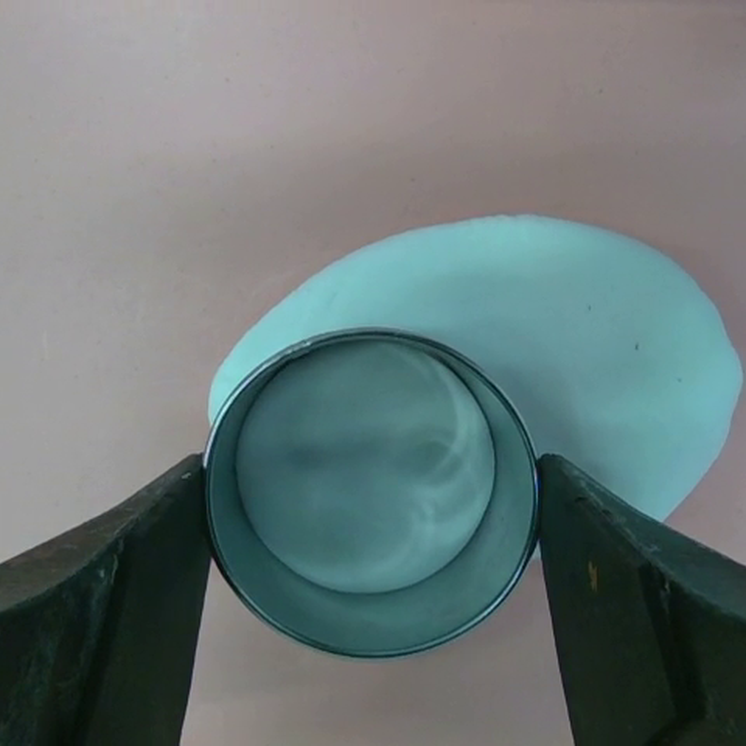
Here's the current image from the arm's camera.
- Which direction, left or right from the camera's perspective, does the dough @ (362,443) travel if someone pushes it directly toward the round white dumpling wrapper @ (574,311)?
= right
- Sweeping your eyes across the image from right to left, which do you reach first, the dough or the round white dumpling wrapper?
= the round white dumpling wrapper
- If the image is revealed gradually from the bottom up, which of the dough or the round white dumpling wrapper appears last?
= the round white dumpling wrapper
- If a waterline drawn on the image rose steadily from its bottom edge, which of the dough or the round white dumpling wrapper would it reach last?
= the round white dumpling wrapper
